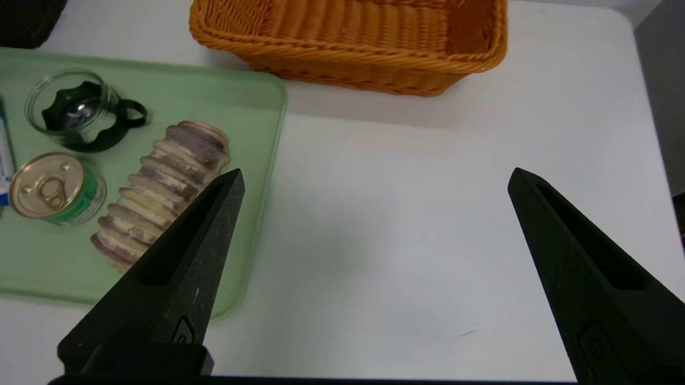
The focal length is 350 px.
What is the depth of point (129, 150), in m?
0.367
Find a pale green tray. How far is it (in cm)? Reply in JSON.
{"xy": [53, 266], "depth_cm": 32.4}
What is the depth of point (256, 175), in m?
0.356
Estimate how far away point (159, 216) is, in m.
0.304
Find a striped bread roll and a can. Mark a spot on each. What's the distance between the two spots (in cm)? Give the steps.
Striped bread roll: at (186, 161), depth ≈ 31.9 cm
Can: at (58, 189), depth ≈ 31.5 cm
Offset across the image ≈ 11.9 cm
Depth offset = 31.9 − 31.5 = 0.4 cm
Distance = √(offset across the image² + depth offset²) = √(11.9² + 0.4²) = 11.9 cm
